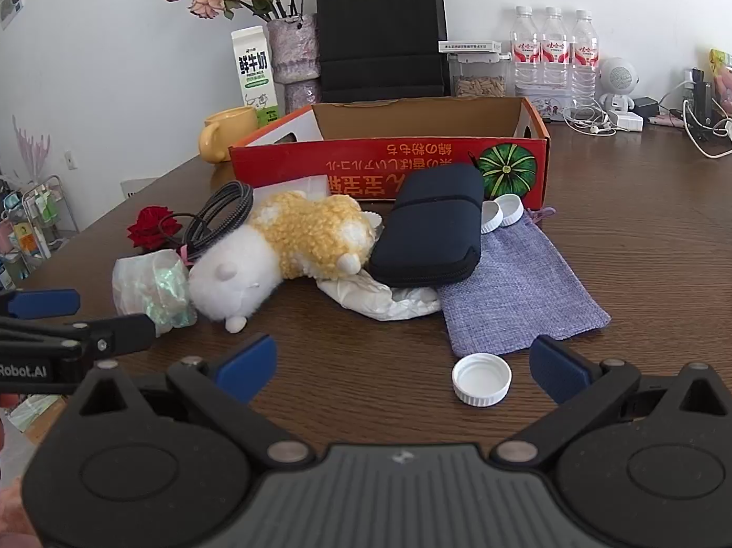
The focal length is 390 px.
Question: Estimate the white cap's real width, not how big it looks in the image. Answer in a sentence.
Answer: In reality, the white cap is 0.031 m wide.

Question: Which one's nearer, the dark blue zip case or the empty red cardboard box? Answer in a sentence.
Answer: Of the dark blue zip case and the empty red cardboard box, the lower depth value goes to the dark blue zip case.

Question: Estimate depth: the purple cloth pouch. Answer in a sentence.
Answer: In camera coordinates, the purple cloth pouch has a depth of 0.245 m.

